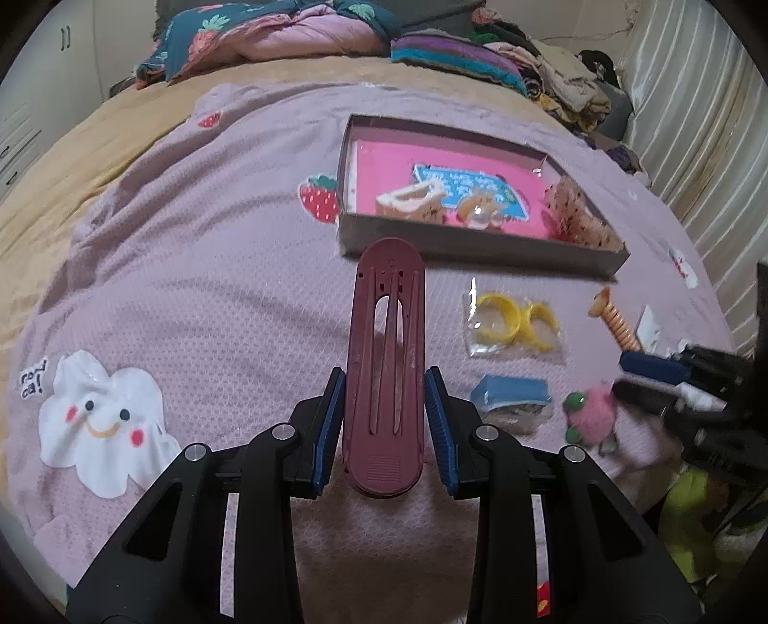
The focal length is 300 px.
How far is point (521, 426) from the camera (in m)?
0.16
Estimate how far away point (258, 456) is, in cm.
6.7
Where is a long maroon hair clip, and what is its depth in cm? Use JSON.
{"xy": [385, 356], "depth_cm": 11.8}
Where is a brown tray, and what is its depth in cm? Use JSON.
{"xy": [461, 246], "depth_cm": 21.8}
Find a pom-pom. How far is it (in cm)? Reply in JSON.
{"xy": [593, 417], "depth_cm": 14.2}
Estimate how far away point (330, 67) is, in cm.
69.4
